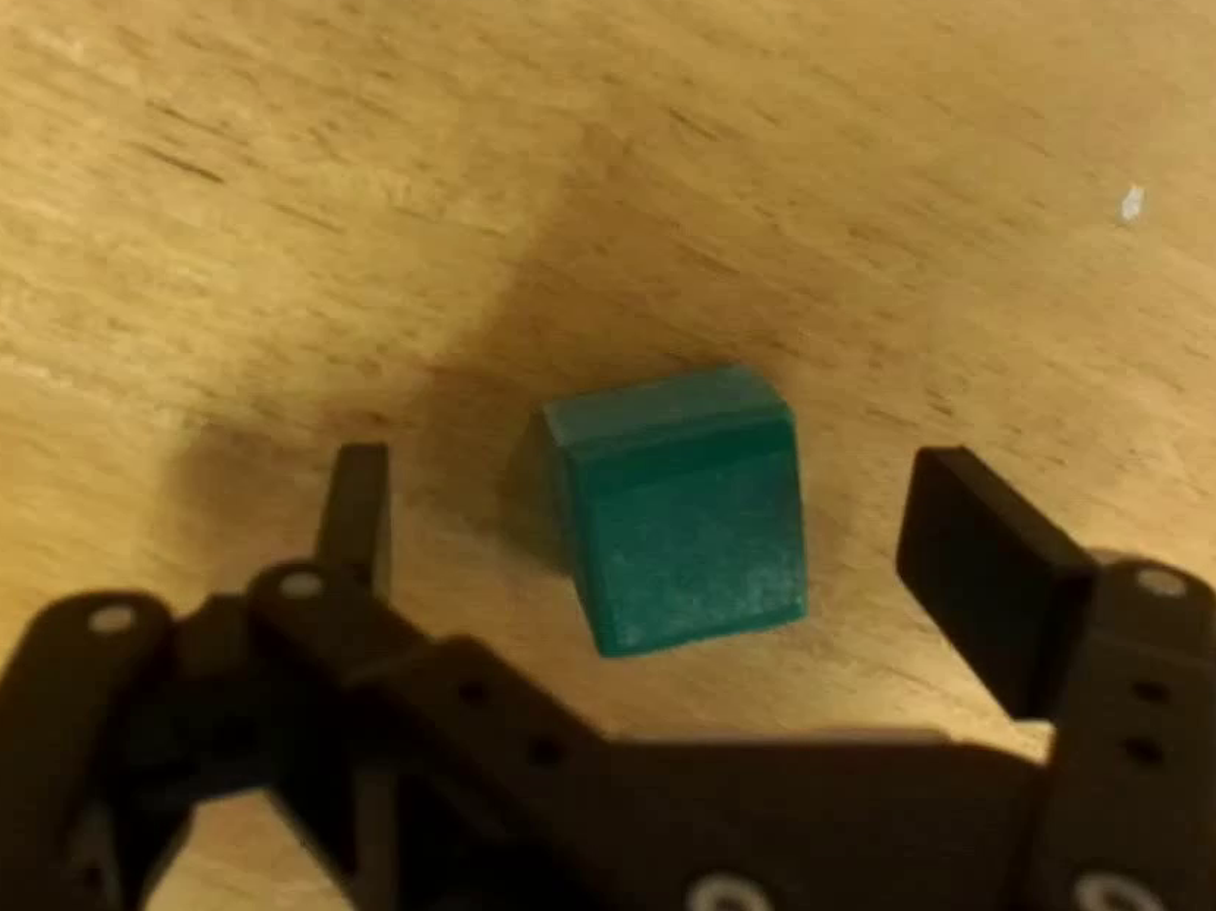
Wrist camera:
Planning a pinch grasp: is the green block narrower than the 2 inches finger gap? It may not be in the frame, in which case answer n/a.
yes
